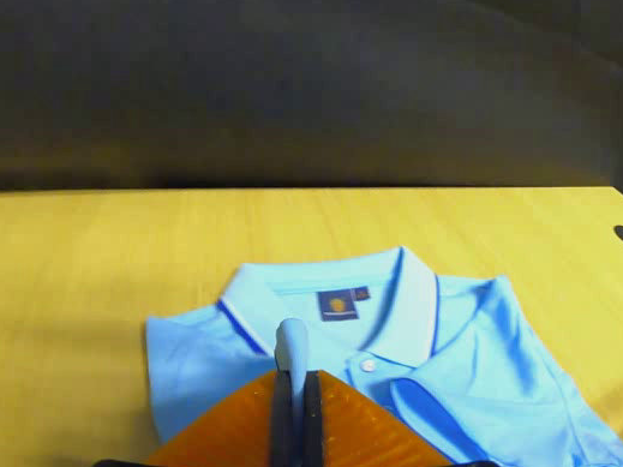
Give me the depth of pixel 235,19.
Pixel 235,19 sits about 21.6 centimeters away.
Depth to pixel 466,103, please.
The depth is 31.0 centimeters.
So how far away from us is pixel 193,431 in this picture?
9.7 centimeters.
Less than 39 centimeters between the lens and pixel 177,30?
Yep
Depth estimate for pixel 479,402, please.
The depth is 20.3 centimeters.
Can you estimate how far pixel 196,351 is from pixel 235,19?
About 24.8 centimeters, straight-line.
